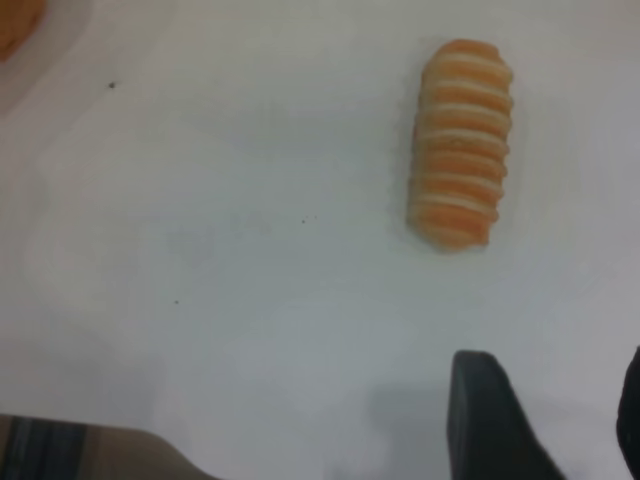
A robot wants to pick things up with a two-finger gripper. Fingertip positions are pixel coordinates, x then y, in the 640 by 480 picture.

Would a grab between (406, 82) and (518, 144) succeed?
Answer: Yes

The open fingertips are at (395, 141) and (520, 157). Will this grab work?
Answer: Yes

